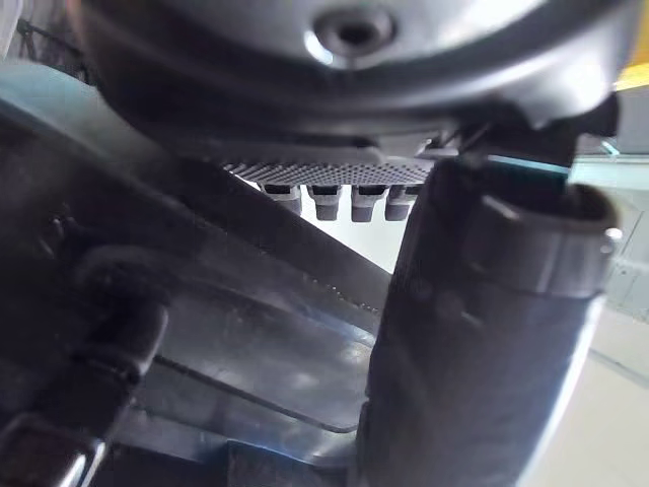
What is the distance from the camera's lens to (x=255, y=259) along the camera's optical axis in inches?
3.88

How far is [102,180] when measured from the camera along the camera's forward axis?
0.265 ft

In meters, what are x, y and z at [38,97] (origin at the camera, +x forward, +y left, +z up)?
(0.078, 0.079, 0.043)

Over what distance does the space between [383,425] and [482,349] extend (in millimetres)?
37

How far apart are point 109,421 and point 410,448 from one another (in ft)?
0.261

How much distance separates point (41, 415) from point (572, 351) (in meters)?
0.120

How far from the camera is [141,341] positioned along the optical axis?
9.3 centimetres

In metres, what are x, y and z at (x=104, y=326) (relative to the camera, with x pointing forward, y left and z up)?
(0.093, 0.072, -0.020)

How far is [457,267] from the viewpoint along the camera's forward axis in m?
0.051

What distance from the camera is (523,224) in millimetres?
44

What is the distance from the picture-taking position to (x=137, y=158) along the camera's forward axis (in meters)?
0.085

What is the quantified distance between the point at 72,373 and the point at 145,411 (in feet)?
0.147

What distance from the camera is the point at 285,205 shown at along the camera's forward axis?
117 mm

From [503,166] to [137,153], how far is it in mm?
93

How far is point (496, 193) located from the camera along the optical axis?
0.047 m

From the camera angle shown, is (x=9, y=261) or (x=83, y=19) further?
(x=9, y=261)

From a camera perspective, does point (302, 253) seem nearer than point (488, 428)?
No

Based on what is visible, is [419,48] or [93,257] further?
[93,257]

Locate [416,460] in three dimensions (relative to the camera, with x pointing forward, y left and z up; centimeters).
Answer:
(6.9, -1.8, -4.5)

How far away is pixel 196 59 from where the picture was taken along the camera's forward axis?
1.77 inches

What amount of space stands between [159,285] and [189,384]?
4.7 centimetres
